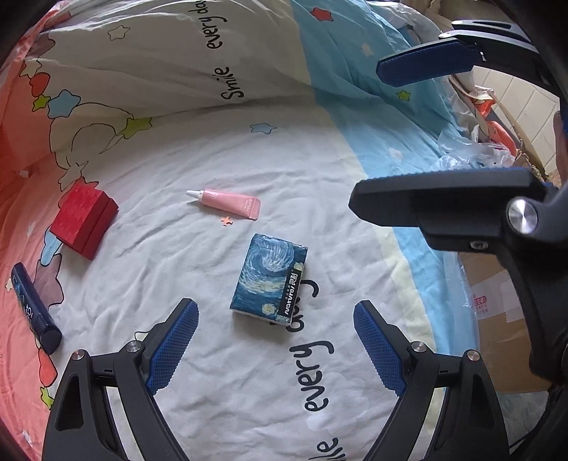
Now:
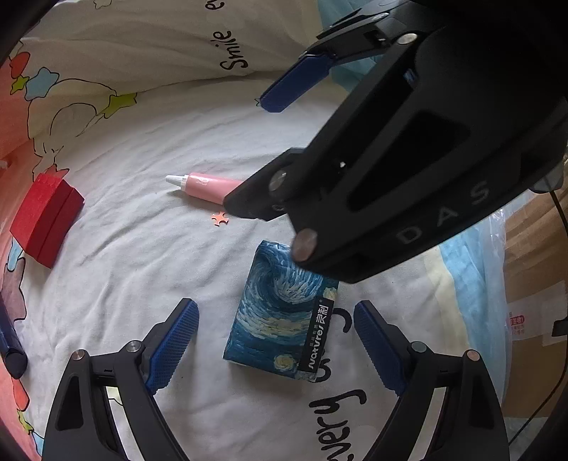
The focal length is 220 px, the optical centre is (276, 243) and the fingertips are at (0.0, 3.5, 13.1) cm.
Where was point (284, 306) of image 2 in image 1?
[268, 273]
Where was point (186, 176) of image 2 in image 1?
[202, 191]
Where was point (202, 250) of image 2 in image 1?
[215, 242]
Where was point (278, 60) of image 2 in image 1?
[269, 89]
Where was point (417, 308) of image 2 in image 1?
[374, 283]
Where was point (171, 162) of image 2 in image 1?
[189, 179]
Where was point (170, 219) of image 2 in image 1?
[191, 221]
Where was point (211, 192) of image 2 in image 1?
[220, 202]
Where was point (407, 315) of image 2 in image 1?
[364, 287]
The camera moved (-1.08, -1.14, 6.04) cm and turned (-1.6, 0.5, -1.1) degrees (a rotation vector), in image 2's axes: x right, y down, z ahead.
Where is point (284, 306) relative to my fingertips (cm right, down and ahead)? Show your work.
Match in image 1: (268, 273)
Lens distortion: small
Corrected for the turn = (268, 273) rotated by (1.6, -0.5, 1.1) degrees = (266, 267)
Disparity in y = 267 - 306 = -39 px
Pixels from centre = 267 - 243 = 24 px
Depth = (focal length * move down - pixels from centre * move ahead) / disparity = (220 * (-1.14) - 24 * 6.04) / (-39) = (-250.8 - 144.96) / (-39) = -395.76 / (-39) = 10.1 cm
Right of the camera = (x - centre x) * depth / focal length = (284 - 276) * 10.1 / 220 = 0.4 cm
Down from the camera = (y - centre y) * depth / focal length = (306 - 243) * 10.1 / 220 = 2.9 cm
From the fingertips = (right, down, depth) - fingertips = (0.4, 2.9, 10.1) - (0.0, 3.5, 13.1) = (0.4, -0.6, -3.0) cm
Would the fingertips close on that exact spot? maybe
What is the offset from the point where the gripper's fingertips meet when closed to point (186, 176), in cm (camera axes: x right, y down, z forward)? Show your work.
Match in image 1: (202, 191)
Lens distortion: too large to triangulate
Estimated depth: about 13.4 cm
Right of the camera: about -6.0 cm
Down from the camera: about -4.5 cm
From the fingertips = (right, down, depth) - fingertips = (-6.0, -4.5, 13.4) - (0.0, 3.5, 13.1) = (-6.0, -8.0, 0.3) cm
Would the fingertips close on that exact spot? no
